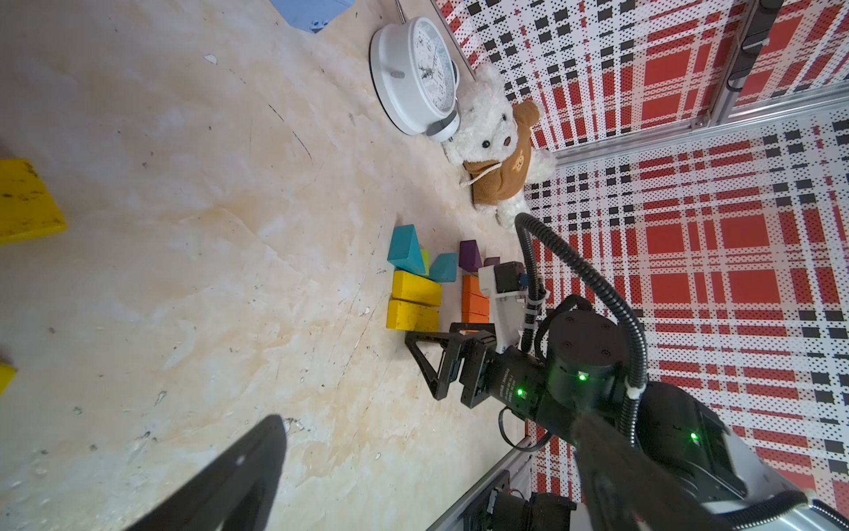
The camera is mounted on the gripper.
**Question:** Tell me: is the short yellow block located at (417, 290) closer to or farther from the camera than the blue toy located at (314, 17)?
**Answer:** Farther

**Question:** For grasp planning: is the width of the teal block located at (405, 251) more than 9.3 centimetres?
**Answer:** Nope

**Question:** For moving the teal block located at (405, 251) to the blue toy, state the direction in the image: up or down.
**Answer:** Up

